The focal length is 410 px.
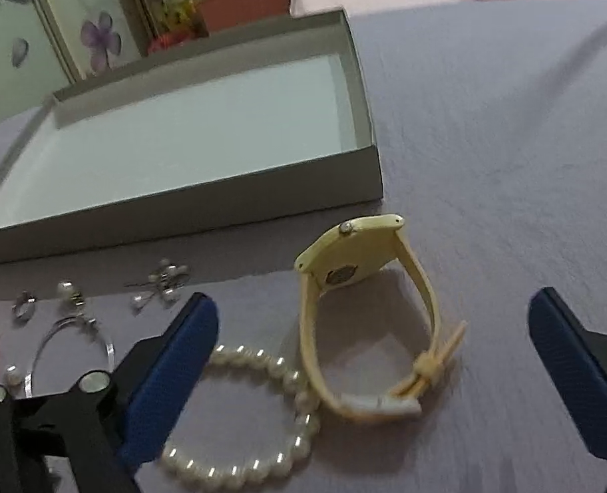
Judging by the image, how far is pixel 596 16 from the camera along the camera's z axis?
280 millimetres

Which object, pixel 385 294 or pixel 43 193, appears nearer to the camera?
pixel 385 294

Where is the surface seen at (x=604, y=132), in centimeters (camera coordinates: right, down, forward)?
(18.0, -6.4, 19.2)

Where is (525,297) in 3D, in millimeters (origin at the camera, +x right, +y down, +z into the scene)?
(90, 24, 152)

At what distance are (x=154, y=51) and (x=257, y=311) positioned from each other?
2.028m

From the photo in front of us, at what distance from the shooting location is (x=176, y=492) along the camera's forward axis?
13.9 cm

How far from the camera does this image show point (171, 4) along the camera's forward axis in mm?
1768

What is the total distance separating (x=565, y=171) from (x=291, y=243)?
0.493 feet

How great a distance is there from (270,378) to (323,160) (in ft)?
0.328

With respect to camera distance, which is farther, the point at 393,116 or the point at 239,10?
the point at 239,10

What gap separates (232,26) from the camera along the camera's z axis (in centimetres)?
177.9

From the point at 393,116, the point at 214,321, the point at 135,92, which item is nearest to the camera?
the point at 214,321

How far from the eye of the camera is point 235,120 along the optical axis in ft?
0.940

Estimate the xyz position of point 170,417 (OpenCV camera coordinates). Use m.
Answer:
(-0.032, 0.040, 0.086)

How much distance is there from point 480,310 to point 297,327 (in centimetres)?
7.6

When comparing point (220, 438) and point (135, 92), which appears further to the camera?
point (135, 92)

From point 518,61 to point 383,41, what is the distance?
121 millimetres

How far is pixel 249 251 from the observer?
0.682 feet

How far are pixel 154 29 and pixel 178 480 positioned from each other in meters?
2.427

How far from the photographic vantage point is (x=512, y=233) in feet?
0.565

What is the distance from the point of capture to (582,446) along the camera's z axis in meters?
0.109

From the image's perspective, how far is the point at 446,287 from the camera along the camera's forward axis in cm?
16.6

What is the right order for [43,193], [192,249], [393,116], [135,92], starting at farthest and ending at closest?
1. [135,92]
2. [43,193]
3. [393,116]
4. [192,249]
